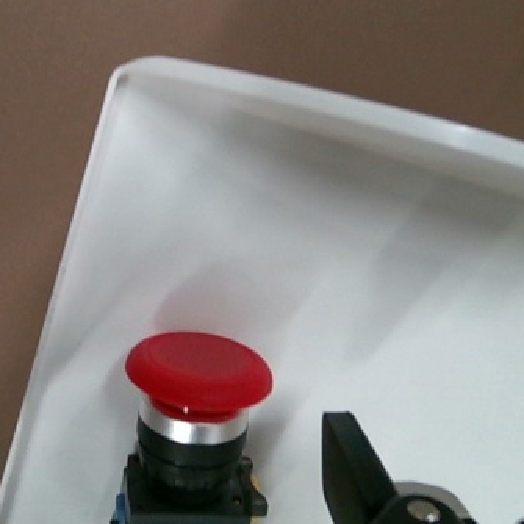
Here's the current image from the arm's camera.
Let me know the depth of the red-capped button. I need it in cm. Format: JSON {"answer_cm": 16.2}
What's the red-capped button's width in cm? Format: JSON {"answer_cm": 4.0}
